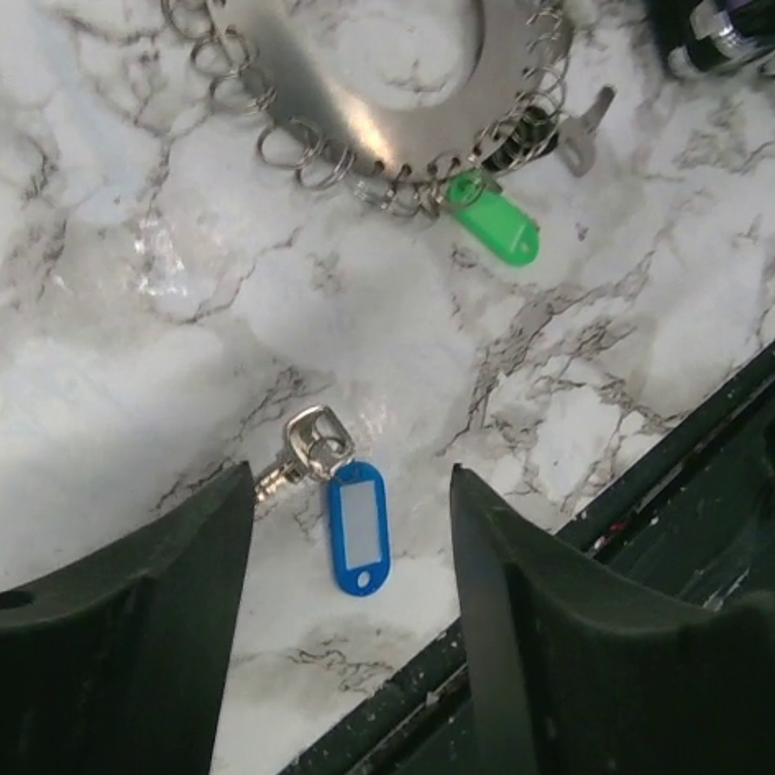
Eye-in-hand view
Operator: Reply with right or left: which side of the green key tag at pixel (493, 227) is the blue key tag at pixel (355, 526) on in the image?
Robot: left
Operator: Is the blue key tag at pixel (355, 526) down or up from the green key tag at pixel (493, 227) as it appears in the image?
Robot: down
